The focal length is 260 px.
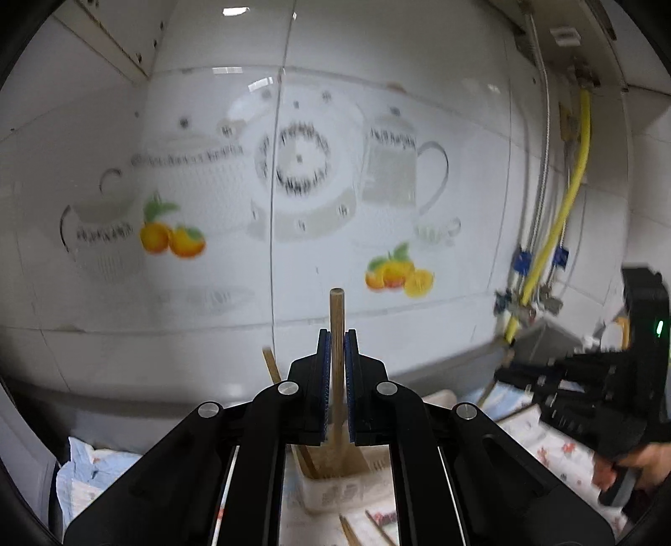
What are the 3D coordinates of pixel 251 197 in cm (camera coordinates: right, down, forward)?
(-7.5, -6.4, 20.9)

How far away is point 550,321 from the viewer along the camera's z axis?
1.612 feet

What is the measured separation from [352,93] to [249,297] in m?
0.220

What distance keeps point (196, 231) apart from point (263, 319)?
110 mm

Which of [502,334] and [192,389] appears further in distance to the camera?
[502,334]

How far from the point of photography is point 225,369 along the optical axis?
25.7 cm

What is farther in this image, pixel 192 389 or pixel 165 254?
pixel 192 389

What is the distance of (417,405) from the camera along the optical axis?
0.070 m

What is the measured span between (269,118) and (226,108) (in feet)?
0.129

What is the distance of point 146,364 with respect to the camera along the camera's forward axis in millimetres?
220

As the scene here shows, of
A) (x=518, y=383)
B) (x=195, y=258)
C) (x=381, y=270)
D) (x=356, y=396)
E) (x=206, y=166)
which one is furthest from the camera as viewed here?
(x=381, y=270)

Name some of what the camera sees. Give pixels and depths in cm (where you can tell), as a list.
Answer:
- upright wooden chopstick [336,318]
- cream utensil basket [335,487]: 18.0 cm

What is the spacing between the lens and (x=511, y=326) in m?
0.430

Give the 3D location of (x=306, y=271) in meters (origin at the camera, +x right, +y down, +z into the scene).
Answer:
(-0.031, -0.001, 0.251)

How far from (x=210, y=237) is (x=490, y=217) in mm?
353

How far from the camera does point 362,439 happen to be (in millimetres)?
68

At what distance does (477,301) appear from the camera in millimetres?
371

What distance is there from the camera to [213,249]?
0.211 meters
